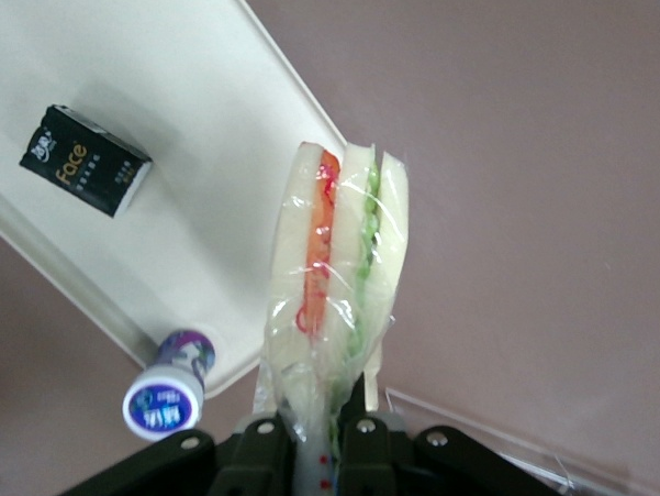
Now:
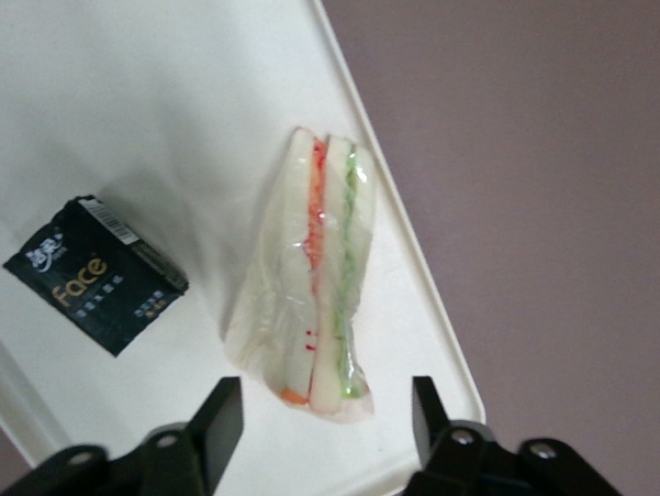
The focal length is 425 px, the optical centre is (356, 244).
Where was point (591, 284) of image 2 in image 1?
[473, 101]
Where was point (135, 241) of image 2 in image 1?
[103, 132]
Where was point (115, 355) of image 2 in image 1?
[112, 216]
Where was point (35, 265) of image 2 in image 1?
[39, 158]
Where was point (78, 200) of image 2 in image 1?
[54, 106]
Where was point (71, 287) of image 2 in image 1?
[67, 169]
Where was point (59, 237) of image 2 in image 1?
[49, 133]
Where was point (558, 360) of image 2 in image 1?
[462, 171]
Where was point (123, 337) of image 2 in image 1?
[113, 200]
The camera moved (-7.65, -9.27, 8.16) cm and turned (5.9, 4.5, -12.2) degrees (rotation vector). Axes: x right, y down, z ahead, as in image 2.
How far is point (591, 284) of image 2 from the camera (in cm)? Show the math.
Same point in image 1: (473, 101)
Lens distortion: small
Corrected for the turn = (473, 101) rotated by (-5.9, -4.5, 12.2) degrees = (457, 173)
Shift in x = 457 - 591 = -134 px
Pixels from centre = 457 - 356 = 101 px
Depth = (focal length * move right - pixels from centre * move ahead) / shift = (425 * (-7.65) - 101 * 8.16) / (-134) = (-3251.25 - 824.16) / (-134) = -4075.41 / (-134) = 30.4 cm
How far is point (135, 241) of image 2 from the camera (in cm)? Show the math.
Same point in image 1: (103, 132)
Lens distortion: small
Corrected for the turn = (103, 132) rotated by (-5.9, -4.5, 12.2) degrees = (90, 118)
Shift in y = 118 - 241 = -123 px
Pixels from centre = 118 - 244 = -126 px
Depth = (focal length * move down - pixels from centre * move ahead) / shift = (425 * (-9.27) - (-126) * 8.16) / (-123) = (-3939.75 - (-1028.16)) / (-123) = -2911.59 / (-123) = 23.7 cm
